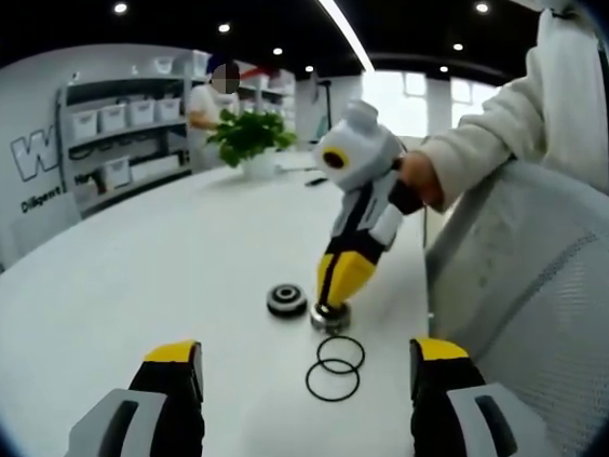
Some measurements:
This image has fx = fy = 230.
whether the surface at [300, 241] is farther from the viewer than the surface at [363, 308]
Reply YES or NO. YES
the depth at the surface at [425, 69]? 142.5 inches from the camera.
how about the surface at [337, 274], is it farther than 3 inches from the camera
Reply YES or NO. YES
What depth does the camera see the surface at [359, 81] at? It's 168.9 inches away.
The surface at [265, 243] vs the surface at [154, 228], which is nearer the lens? The surface at [265, 243] is nearer the lens.
